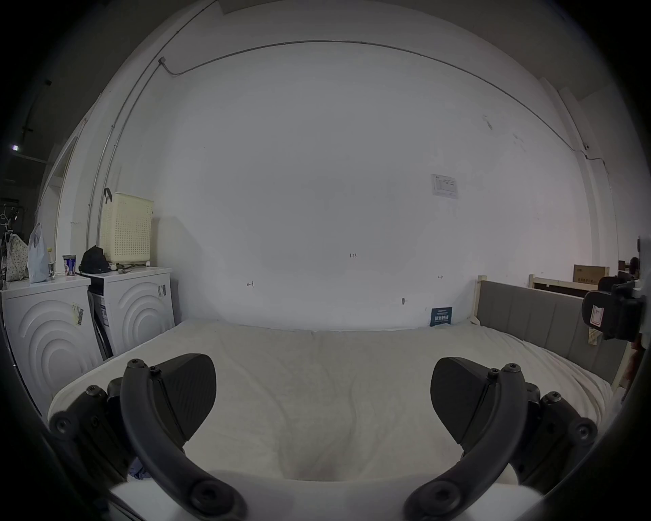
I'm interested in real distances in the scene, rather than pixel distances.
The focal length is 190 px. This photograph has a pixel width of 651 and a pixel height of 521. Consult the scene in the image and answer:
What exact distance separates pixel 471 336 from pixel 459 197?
3.089 feet

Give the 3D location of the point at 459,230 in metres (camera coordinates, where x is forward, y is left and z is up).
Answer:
(1.137, -0.936, 0.216)

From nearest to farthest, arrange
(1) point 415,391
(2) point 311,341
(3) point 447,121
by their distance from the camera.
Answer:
(1) point 415,391 → (2) point 311,341 → (3) point 447,121

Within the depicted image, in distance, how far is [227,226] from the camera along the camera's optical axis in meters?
1.151

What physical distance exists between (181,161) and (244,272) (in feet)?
3.582

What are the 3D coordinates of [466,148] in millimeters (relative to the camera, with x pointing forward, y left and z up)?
(1108, -1140, 919)

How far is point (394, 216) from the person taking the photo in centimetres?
113.8

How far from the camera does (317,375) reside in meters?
0.636

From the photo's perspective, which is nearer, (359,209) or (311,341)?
(311,341)

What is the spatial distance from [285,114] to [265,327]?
4.868 feet

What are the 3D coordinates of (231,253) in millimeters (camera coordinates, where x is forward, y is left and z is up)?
(1156, 614, 50)

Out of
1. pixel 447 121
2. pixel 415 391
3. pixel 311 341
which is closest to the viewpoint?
pixel 415 391

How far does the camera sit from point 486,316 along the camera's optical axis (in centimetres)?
93.9

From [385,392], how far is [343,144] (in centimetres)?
134.7

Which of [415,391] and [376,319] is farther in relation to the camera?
[376,319]

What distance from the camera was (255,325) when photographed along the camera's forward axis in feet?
3.817

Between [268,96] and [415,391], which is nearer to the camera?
[415,391]

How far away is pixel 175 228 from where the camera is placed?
1.158 meters

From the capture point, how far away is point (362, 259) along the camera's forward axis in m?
1.147

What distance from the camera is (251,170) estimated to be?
113.3 centimetres

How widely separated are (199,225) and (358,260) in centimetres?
110.7

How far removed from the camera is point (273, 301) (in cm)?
115.8

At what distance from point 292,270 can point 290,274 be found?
0.027 metres
